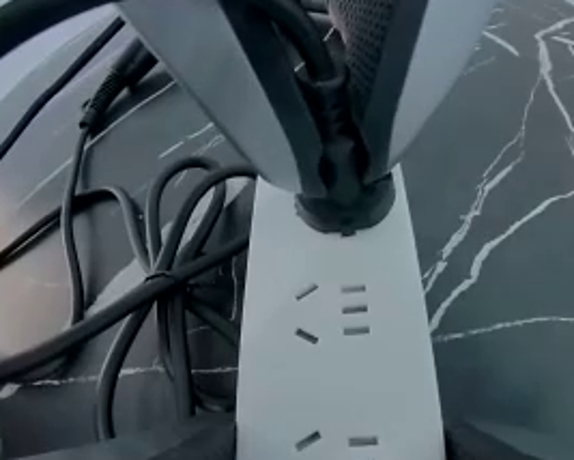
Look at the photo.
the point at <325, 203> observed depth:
3.8 inches
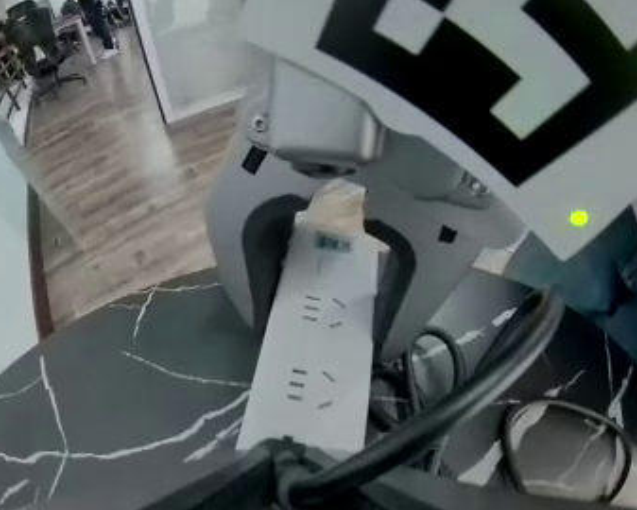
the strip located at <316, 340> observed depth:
5.3 inches
